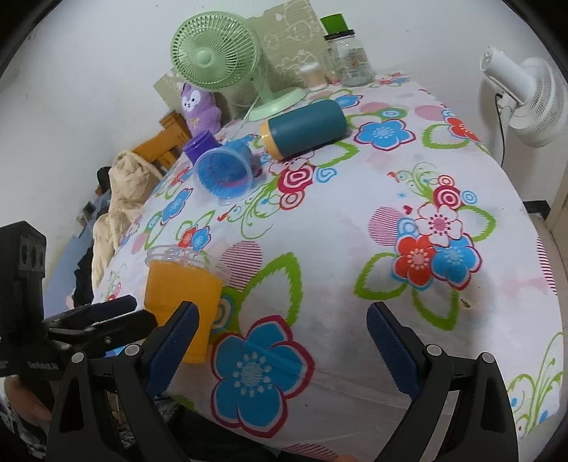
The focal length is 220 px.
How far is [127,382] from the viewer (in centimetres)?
4.5

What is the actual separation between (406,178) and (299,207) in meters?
0.11

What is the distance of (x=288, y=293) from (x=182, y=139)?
77.0 centimetres

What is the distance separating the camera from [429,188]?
0.16 meters

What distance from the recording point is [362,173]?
0.20 metres

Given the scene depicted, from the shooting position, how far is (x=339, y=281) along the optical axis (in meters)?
0.15

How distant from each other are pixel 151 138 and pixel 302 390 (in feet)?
3.15

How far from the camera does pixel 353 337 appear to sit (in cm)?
12.3

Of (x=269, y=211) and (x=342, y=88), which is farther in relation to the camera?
(x=342, y=88)

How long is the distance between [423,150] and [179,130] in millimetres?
768

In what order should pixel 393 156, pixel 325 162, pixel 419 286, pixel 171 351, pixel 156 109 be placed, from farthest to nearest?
pixel 156 109 > pixel 325 162 > pixel 393 156 > pixel 419 286 > pixel 171 351

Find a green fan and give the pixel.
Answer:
[217,57]

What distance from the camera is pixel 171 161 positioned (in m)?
0.80

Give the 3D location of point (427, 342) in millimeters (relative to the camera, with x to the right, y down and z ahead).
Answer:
(86, 58, 98)

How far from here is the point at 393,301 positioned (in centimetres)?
12.4

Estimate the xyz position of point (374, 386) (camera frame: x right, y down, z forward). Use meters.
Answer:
(0.053, 0.083, 0.098)

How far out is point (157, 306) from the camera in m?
0.14

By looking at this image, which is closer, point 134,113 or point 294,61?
point 294,61
